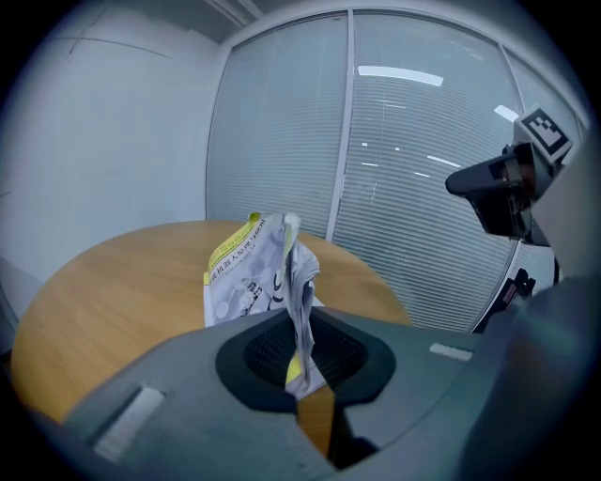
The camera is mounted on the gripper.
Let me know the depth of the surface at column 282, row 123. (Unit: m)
around 0.688 m

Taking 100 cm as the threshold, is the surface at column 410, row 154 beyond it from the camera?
no

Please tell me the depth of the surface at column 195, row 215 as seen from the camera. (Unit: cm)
around 108.9 cm

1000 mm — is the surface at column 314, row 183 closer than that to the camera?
yes

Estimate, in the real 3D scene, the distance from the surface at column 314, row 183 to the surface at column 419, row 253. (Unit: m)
around 0.626 m

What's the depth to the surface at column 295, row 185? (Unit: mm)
around 749 mm

